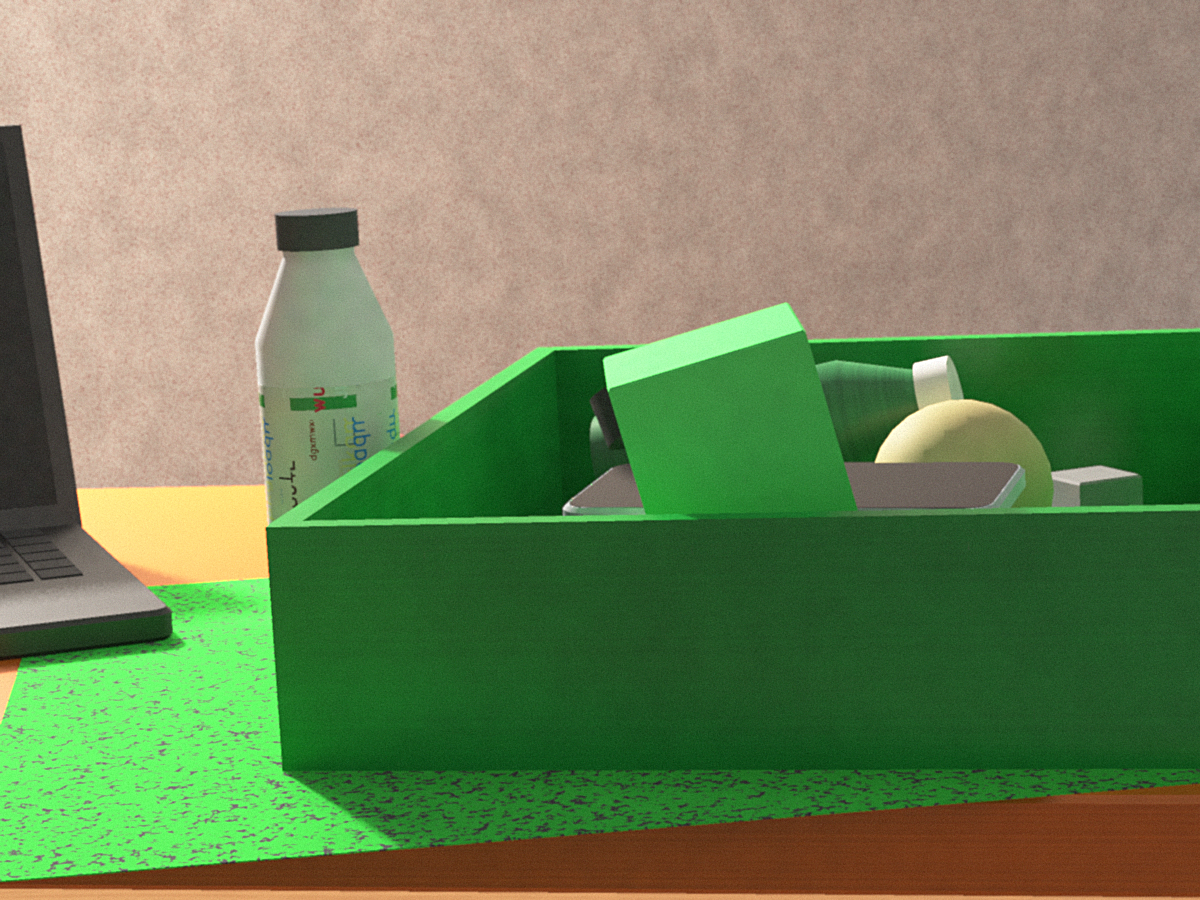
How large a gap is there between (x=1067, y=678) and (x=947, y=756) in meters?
0.042

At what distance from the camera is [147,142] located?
4.519 meters

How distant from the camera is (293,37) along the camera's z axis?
4662 millimetres

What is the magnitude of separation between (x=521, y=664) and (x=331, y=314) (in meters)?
0.237

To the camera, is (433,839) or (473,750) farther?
(473,750)

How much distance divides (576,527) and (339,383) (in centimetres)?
22.8

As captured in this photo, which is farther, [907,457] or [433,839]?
[907,457]

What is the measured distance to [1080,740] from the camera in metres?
0.894

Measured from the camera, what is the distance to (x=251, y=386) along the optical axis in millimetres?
4670

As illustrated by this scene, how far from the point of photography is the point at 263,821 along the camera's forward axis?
2.909ft

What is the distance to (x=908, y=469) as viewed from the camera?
1049 mm

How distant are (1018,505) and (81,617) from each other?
33.9 cm

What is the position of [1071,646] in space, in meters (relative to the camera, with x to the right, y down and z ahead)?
(0.135, 0.056, 0.890)

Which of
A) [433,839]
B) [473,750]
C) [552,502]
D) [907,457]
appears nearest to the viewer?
[433,839]

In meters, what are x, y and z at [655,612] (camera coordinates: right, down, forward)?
(0.016, 0.047, 0.911)

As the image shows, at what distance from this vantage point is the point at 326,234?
111.9 cm

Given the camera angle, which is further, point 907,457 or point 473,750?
point 907,457

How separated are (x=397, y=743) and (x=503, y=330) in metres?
4.041

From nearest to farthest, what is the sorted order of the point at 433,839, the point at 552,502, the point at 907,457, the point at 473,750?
1. the point at 433,839
2. the point at 473,750
3. the point at 907,457
4. the point at 552,502

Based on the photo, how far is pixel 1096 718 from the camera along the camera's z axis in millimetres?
892

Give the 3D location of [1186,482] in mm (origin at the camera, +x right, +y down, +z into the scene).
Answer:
(238, 13, 1267)

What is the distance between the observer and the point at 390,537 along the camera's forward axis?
36.31 inches
